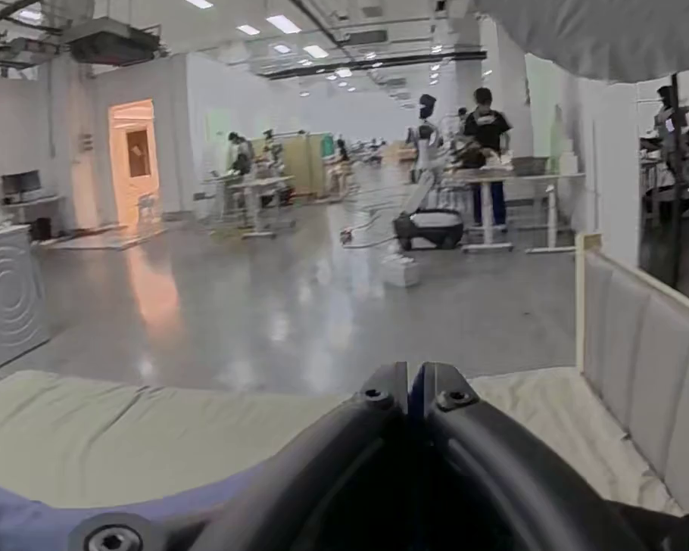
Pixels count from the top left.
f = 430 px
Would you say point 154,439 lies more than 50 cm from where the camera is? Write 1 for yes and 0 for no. 1
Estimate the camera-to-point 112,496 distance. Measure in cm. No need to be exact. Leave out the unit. 84
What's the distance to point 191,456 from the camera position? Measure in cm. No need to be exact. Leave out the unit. 98
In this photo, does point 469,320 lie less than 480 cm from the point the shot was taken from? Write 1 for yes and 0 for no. 1
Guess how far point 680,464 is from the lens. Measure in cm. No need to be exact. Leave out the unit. 62
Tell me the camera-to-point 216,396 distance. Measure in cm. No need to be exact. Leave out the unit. 124
